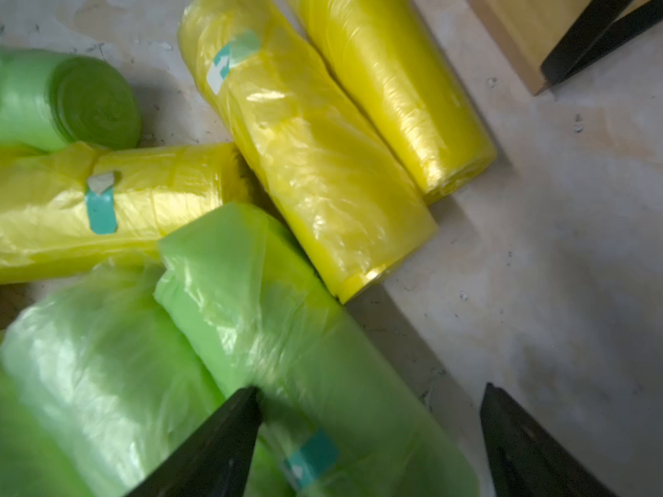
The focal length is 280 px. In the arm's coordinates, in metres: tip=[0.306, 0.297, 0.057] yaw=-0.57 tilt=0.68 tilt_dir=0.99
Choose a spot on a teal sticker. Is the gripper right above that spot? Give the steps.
Teal sticker: pixel (314, 460)
Spot straight below the gripper: (364, 403)
Offset right in the picture: about -0.015 m
Offset up in the picture: about -0.012 m
Picture right, in the arm's axes = (cos(yaw), sin(yaw)) = (cos(-0.57), sin(-0.57)) = (0.842, -0.540)
Picture up, in the arm's axes = (-sin(yaw), cos(yaw)) = (0.540, 0.842)
Move = offset right * picture right + offset up * picture up = -0.015 * (0.842, -0.540) + (-0.012) * (0.540, 0.842) = (-0.019, -0.002) m
New position = tip + move = (0.306, 0.297) + (-0.019, -0.002) = (0.287, 0.295) m
Length of the move = sqrt((-0.019)^2 + (-0.002)^2) = 0.019 m
Lined up (within 0.02 m)? 0.019 < 0.02, so yes
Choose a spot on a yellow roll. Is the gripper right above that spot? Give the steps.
Yellow roll: pixel (339, 186)
Spot straight below the gripper: (364, 403)
Offset right in the picture: about -0.009 m
Offset up in the picture: about 0.070 m
Picture right, in the arm's axes = (cos(yaw), sin(yaw)) = (cos(-0.57), sin(-0.57)) = (0.842, -0.540)
Picture up, in the arm's axes = (-sin(yaw), cos(yaw)) = (0.540, 0.842)
Move = offset right * picture right + offset up * picture up = -0.009 * (0.842, -0.540) + 0.070 * (0.540, 0.842) = (0.030, 0.064) m
New position = tip + move = (0.306, 0.297) + (0.030, 0.064) = (0.336, 0.361) m
Length of the move = sqrt(0.030^2 + 0.064^2) = 0.071 m
Lined up (within 0.02 m)? 0.071 >= 0.02, so no
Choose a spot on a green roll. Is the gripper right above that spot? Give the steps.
Green roll: pixel (44, 99)
Spot straight below the gripper: (364, 403)
Offset right in the picture: about -0.132 m
Offset up in the picture: about 0.107 m
Picture right, in the arm's axes = (cos(yaw), sin(yaw)) = (cos(-0.57), sin(-0.57)) = (0.842, -0.540)
Picture up, in the arm's axes = (-sin(yaw), cos(yaw)) = (0.540, 0.842)
Move = offset right * picture right + offset up * picture up = -0.132 * (0.842, -0.540) + 0.107 * (0.540, 0.842) = (-0.053, 0.161) m
New position = tip + move = (0.306, 0.297) + (-0.053, 0.161) = (0.253, 0.458) m
Length of the move = sqrt((-0.053)^2 + 0.161^2) = 0.169 m
Lined up (within 0.02 m)? 0.169 >= 0.02, so no
